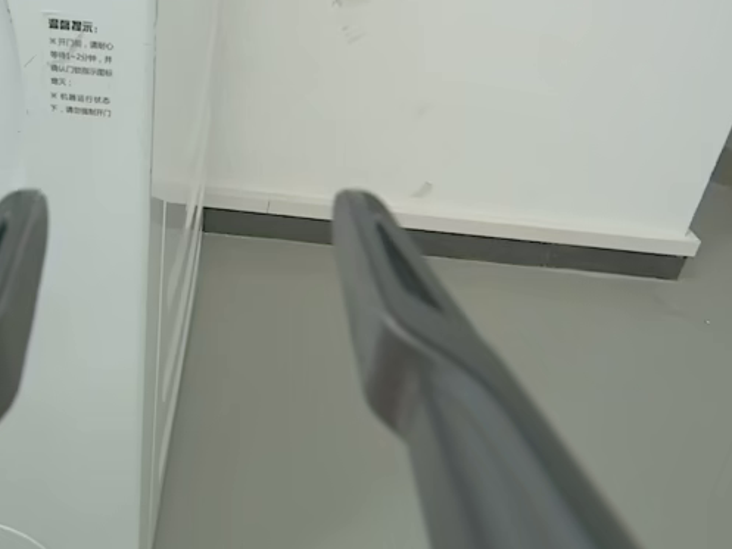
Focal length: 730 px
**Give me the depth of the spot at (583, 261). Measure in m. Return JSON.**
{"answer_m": 1.141}

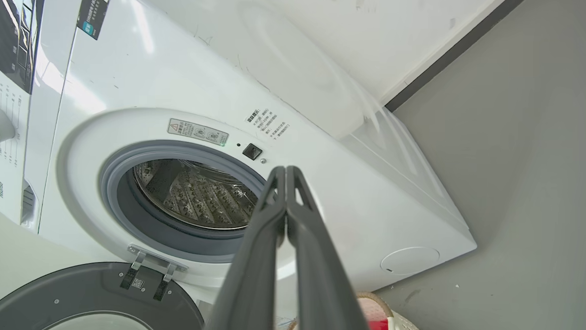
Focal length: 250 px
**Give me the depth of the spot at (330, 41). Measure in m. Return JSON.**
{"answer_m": 0.803}

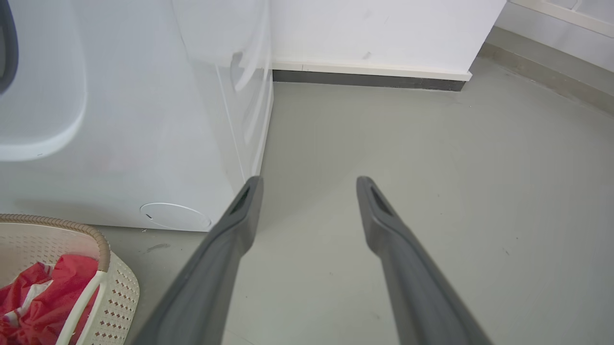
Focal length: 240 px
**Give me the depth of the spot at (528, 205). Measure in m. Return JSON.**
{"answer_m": 0.554}

